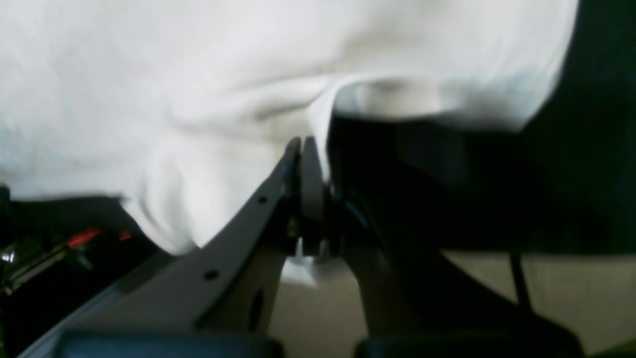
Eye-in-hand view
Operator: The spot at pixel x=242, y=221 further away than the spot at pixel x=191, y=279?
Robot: Yes.
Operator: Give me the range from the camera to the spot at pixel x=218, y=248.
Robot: 2.6 in.
